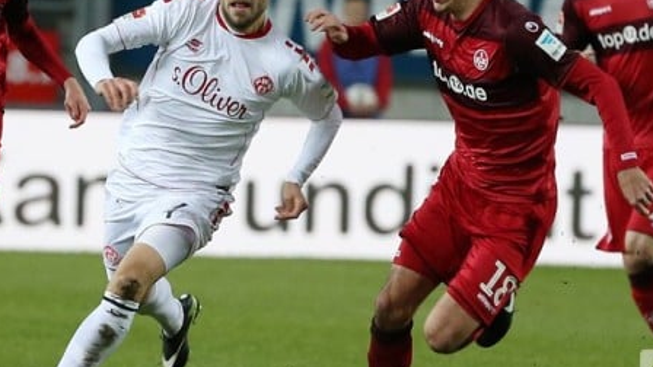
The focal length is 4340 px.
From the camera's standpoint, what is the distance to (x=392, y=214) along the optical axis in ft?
109

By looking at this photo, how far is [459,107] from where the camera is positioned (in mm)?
16196

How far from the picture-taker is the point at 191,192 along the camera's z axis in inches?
657

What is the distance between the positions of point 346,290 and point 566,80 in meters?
14.1

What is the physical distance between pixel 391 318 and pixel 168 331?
3.47 meters

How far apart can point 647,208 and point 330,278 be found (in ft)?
52.0

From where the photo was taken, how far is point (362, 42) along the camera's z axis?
16.4m

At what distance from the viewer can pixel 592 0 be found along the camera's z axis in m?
20.7

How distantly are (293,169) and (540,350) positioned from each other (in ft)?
22.2

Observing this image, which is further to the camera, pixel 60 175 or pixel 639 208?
pixel 60 175

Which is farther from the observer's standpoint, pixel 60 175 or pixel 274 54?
pixel 60 175

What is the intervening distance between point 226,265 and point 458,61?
1636 cm

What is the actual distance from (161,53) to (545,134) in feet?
5.66

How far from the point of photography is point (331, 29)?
52.7 feet

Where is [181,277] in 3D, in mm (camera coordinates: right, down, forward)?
(-1010, 655, 30208)

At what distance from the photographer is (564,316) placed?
27294mm

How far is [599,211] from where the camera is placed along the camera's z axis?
3307 centimetres

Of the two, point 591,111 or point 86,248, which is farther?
point 591,111

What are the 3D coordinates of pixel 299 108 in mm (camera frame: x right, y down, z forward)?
(-109, -304, 17547)

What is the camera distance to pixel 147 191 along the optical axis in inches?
661

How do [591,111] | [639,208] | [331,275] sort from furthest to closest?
1. [591,111]
2. [331,275]
3. [639,208]

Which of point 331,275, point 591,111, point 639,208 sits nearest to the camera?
point 639,208

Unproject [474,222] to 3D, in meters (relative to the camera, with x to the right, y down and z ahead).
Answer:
(0.55, 0.14, 16.18)
